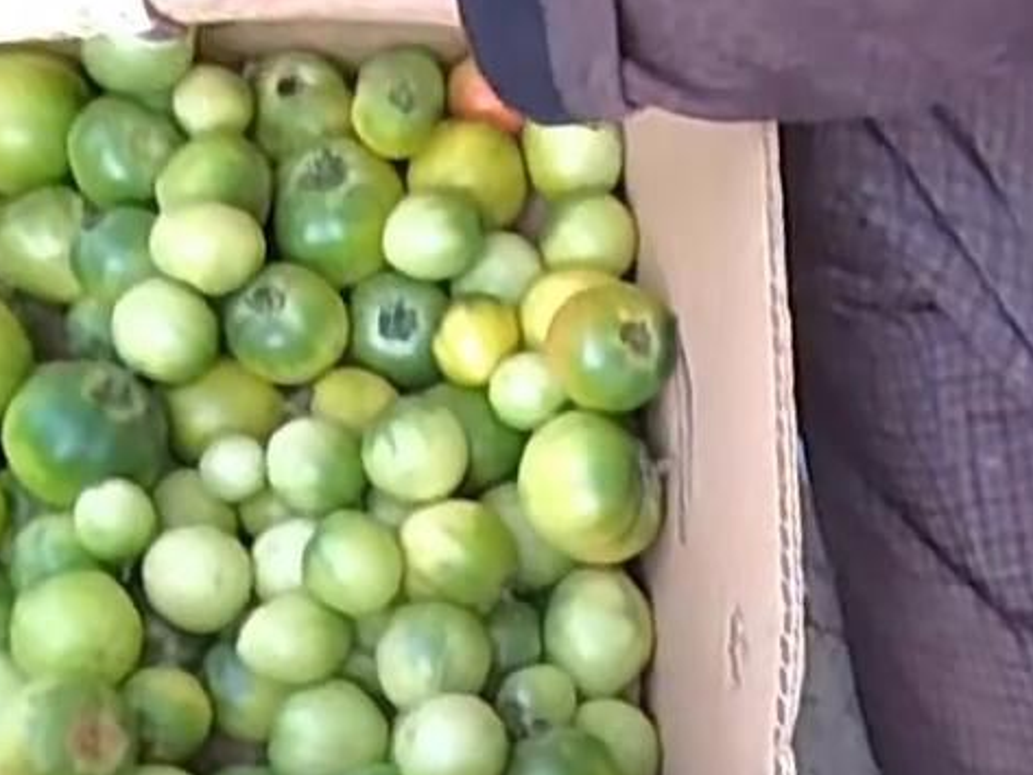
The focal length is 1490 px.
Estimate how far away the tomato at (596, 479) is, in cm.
47.3
